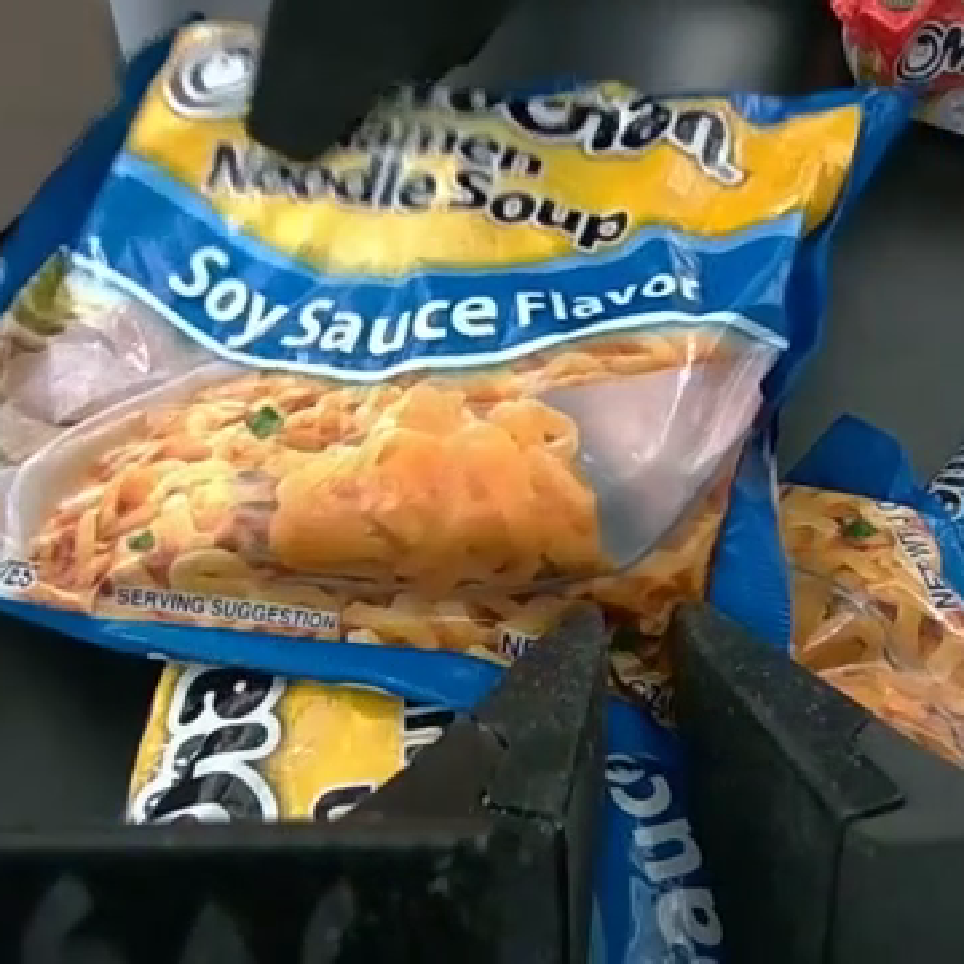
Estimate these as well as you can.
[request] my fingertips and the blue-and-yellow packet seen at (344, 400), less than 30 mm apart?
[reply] No.
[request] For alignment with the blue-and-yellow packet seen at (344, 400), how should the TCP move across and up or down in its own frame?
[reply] Left by 37 mm / up by 29 mm.
